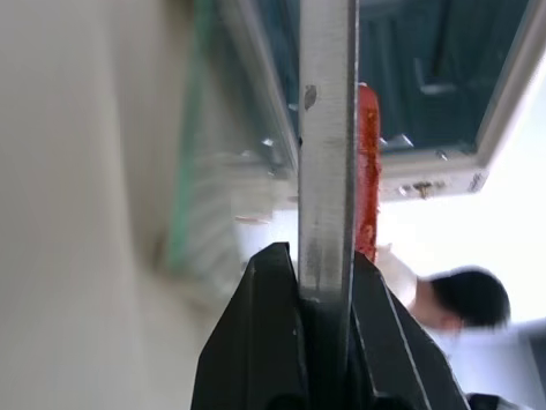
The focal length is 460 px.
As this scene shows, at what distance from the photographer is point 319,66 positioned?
0.214 ft

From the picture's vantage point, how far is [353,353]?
6.4cm

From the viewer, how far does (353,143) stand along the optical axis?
64mm

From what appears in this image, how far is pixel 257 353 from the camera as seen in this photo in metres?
0.060

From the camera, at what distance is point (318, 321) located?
2.64 inches

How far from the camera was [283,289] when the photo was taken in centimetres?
7.2

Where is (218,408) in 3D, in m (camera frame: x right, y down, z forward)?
(-0.007, 0.026, 0.057)

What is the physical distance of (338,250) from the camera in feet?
0.213

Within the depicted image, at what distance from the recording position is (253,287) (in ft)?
0.238

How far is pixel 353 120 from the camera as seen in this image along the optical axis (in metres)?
0.065
